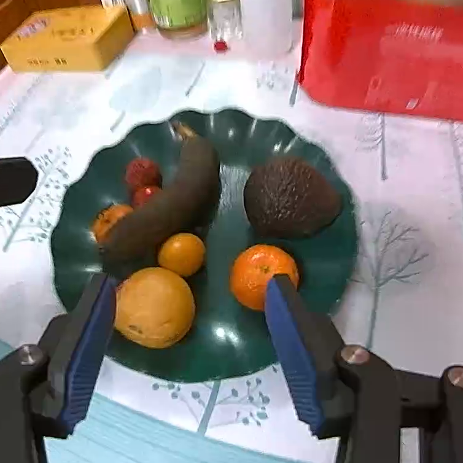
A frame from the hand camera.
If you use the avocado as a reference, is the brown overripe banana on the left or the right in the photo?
left
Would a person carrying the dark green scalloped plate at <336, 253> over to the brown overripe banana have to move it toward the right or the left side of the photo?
left
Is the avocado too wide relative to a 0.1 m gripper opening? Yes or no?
no
